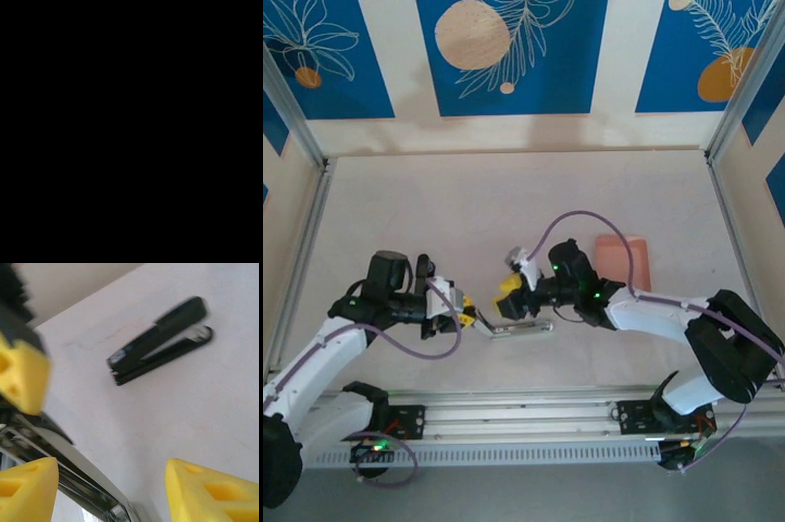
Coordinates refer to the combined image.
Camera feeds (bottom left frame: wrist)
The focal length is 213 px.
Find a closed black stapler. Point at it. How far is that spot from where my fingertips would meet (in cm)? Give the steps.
Where the fingertips would meet: at (111, 468), depth ~ 9.4 cm
Closed black stapler: at (161, 338), depth ~ 27.3 cm
Ahead = object depth - fingertip depth = 27.3 - 9.4 = 17.9 cm
Right of the fingertips ~ 6.6 cm
Down from the fingertips ~ -10.3 cm
Total distance = sqrt(ahead**2 + right**2 + down**2) = sqrt(17.9**2 + 6.6**2 + (-10.3)**2) = 21.7 cm
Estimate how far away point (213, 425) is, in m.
0.222
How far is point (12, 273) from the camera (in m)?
0.130
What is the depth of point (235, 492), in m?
0.067
